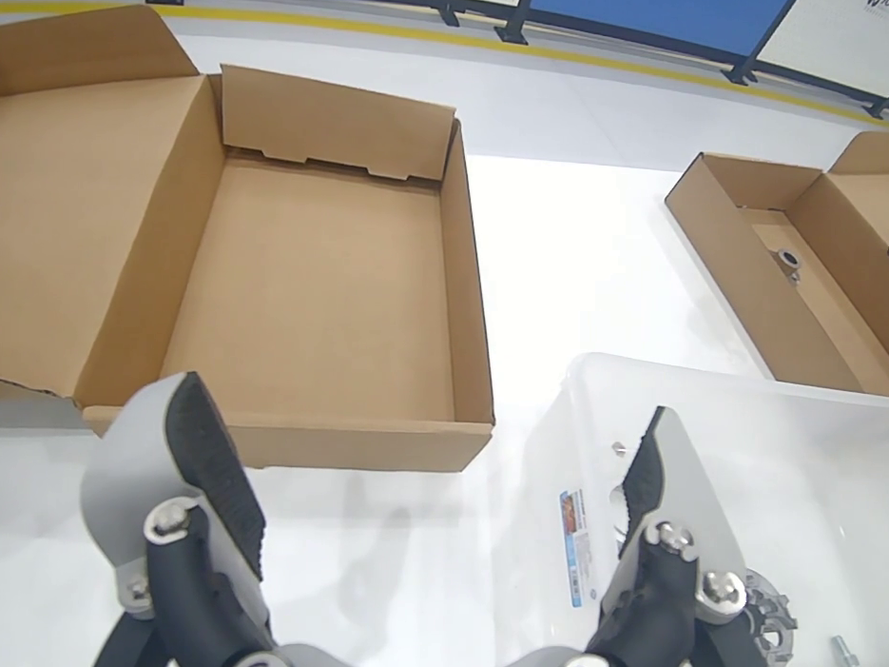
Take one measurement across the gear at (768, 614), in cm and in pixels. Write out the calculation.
Actual size ≈ 5.1 cm
Edge pixels: (750, 569), (788, 661)
Size in pixels = sqrt((788 - 750)^2 + (661 - 569)^2) = 100 px
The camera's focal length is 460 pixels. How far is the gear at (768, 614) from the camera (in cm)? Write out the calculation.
Distance = focal length * actual size / size in pixels = 460 * 5.1 / 100 = 23.5 cm
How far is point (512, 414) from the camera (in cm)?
34.8
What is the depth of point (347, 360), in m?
0.343
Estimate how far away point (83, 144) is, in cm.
33.4
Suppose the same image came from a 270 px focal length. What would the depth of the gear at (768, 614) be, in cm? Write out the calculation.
Distance = focal length * actual size / size in pixels = 270 * 5.1 / 100 = 13.8 cm
